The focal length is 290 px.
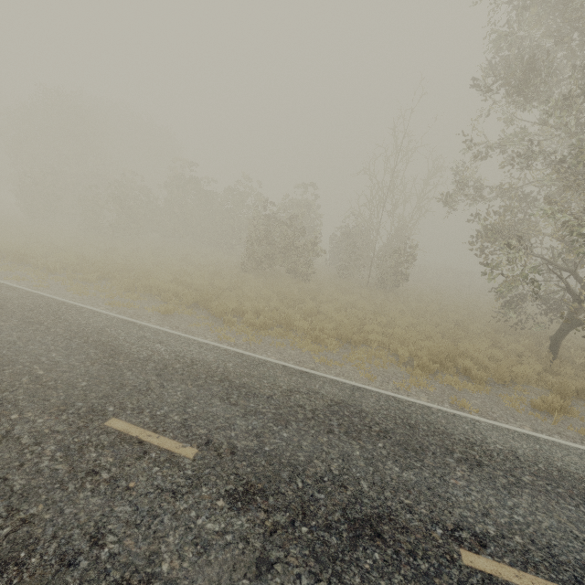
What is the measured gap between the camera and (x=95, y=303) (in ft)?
31.9

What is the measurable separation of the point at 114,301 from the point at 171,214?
18.0m

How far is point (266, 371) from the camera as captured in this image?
689 centimetres

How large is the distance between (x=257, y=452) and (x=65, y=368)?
4.09 m

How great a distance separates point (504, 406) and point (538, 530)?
14.4 ft

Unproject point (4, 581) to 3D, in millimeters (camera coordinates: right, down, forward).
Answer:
(-2488, 2496, 2523)

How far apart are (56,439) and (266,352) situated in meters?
5.03

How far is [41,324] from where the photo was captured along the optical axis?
284 inches

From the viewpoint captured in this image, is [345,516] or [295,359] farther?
[295,359]

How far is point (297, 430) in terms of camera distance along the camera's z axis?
497 centimetres

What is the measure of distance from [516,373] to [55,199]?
32459 millimetres

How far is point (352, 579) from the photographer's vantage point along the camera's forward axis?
116 inches

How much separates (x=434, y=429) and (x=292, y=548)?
3.83 meters

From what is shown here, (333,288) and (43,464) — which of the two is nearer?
(43,464)

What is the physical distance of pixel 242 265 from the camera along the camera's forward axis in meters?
19.3

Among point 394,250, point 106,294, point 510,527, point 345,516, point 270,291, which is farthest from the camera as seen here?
point 394,250

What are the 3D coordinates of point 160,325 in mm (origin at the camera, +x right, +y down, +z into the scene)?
(-4001, 1011, 8859)

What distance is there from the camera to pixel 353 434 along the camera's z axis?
513 cm

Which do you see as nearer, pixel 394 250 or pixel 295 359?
pixel 295 359

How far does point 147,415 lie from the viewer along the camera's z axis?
15.5ft

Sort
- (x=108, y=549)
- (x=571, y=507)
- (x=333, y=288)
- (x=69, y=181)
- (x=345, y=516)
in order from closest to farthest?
(x=108, y=549)
(x=345, y=516)
(x=571, y=507)
(x=333, y=288)
(x=69, y=181)

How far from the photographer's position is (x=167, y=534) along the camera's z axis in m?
3.08

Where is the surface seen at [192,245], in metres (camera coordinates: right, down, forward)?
(-8.81, -4.14, 25.75)
